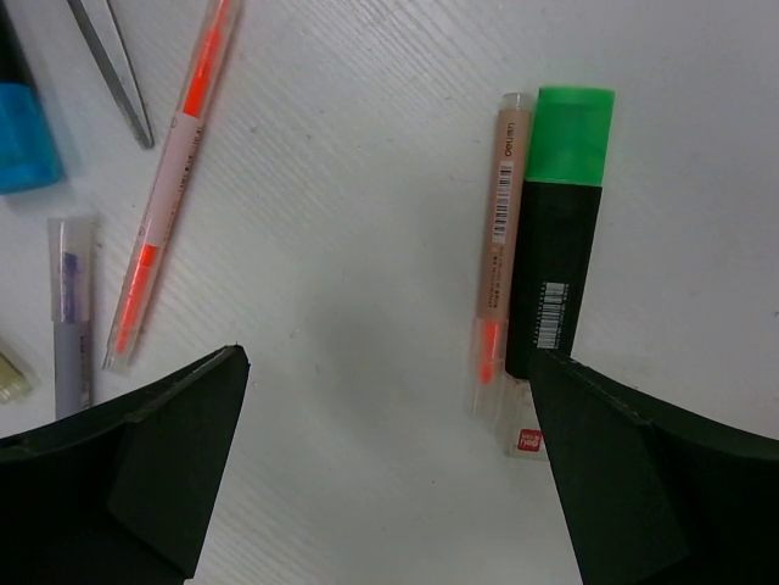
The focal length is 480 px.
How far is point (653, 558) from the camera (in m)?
0.080
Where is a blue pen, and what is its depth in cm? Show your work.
Position in the image: (68, 237)
Opposite edges: (52, 318), (89, 318)
Size in pixels = 89 - 52 = 37 px
True size: about 1.3 cm
Depth = focal length * true size / size in pixels = 480 * 1.3 / 37 = 16.9 cm
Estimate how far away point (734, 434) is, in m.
0.079
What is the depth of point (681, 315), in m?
0.187
